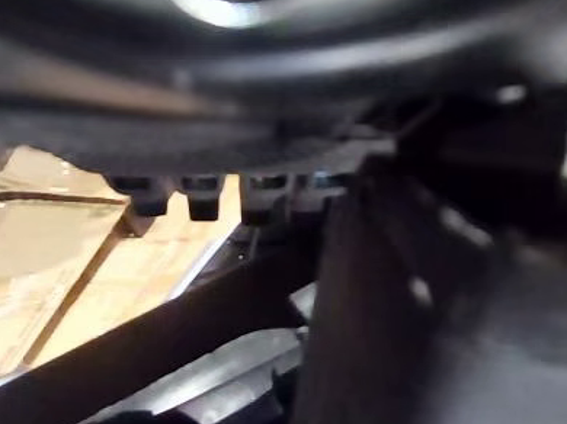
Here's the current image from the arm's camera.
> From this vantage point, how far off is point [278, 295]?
around 15.5 centimetres
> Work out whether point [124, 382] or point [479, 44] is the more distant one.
point [124, 382]
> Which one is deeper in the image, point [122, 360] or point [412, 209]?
point [122, 360]
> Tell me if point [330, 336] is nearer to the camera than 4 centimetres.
nope
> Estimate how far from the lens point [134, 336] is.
around 13.9 centimetres
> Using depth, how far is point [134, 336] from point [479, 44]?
around 12.8 centimetres
